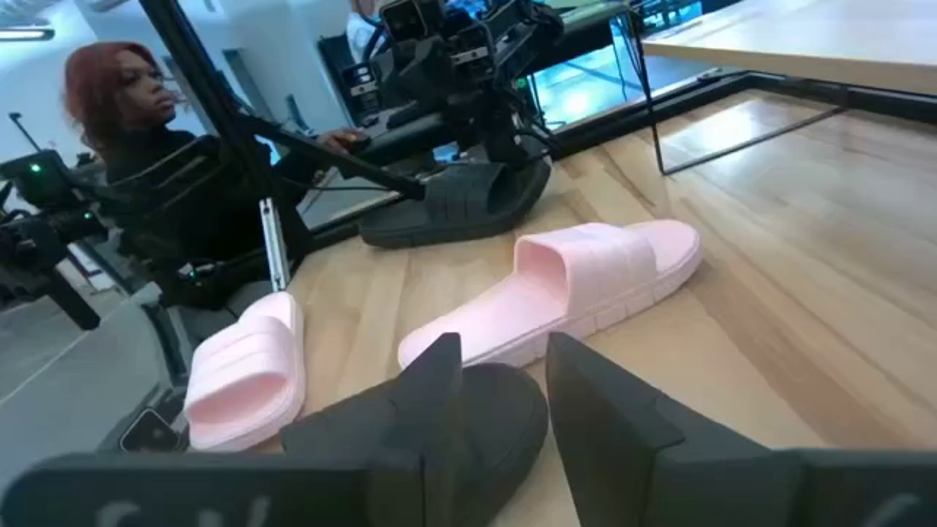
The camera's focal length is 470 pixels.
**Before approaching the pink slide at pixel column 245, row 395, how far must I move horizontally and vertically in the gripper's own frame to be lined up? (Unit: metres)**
0.195 metres to the left / 0.185 metres down.

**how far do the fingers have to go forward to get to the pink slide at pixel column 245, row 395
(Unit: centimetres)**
Approximately 23.4 centimetres.

